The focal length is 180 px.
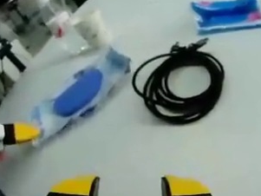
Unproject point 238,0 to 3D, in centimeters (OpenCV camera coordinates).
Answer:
(19.1, -16.6, 24.5)

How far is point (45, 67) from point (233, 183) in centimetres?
54.6

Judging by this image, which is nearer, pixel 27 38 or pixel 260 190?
pixel 260 190

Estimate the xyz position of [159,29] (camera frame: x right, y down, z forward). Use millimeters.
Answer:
(58, -137, 344)

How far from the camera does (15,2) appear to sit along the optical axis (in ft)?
11.608

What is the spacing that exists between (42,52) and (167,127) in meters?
0.635

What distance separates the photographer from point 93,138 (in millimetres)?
240

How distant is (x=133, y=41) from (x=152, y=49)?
6.6 centimetres

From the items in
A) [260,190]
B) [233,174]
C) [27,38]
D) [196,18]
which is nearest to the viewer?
[260,190]

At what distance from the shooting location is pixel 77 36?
0.423 meters

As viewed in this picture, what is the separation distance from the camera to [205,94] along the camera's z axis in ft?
0.628

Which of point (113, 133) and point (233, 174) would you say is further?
point (113, 133)

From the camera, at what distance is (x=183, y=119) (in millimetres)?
191

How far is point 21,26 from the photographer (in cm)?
383.4

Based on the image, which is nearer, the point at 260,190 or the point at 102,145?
the point at 260,190

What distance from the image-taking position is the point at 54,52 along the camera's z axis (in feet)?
1.859

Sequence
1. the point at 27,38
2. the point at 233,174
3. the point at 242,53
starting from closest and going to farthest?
1. the point at 233,174
2. the point at 242,53
3. the point at 27,38

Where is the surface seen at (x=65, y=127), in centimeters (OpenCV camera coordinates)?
(-10.5, 4.9, 28.1)

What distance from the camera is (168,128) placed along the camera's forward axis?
199 millimetres

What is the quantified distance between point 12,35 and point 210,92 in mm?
5056

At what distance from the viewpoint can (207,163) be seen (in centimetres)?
15.4

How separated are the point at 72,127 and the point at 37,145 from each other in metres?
0.079

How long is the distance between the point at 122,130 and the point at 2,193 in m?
0.276
